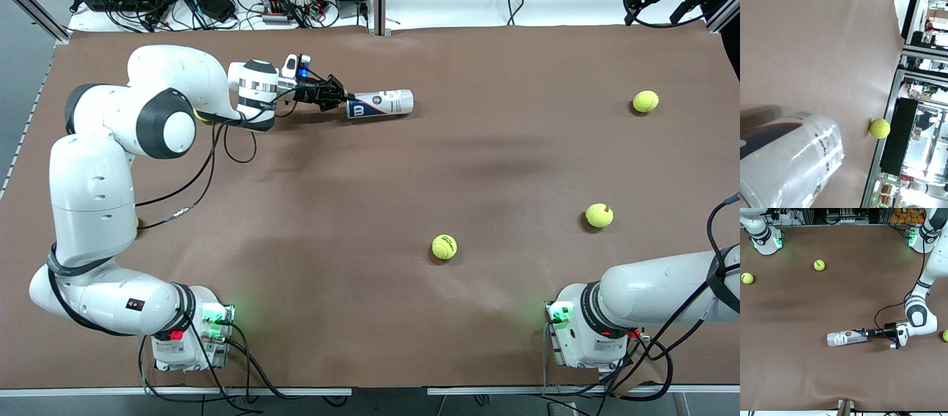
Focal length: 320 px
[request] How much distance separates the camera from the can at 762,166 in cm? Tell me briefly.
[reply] Roughly 15.7 cm from the viewpoint.
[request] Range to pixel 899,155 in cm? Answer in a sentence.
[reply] I'd say 201.5 cm.
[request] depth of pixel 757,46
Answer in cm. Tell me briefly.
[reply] 25.4 cm or so.
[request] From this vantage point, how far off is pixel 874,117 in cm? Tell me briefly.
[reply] Approximately 112.7 cm.
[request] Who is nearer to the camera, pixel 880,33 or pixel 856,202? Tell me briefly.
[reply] Pixel 880,33, I think.
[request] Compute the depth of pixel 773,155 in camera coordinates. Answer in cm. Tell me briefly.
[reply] 17.4 cm, roughly.
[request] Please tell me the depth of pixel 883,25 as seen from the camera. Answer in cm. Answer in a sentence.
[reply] It's roughly 85.7 cm from the lens.
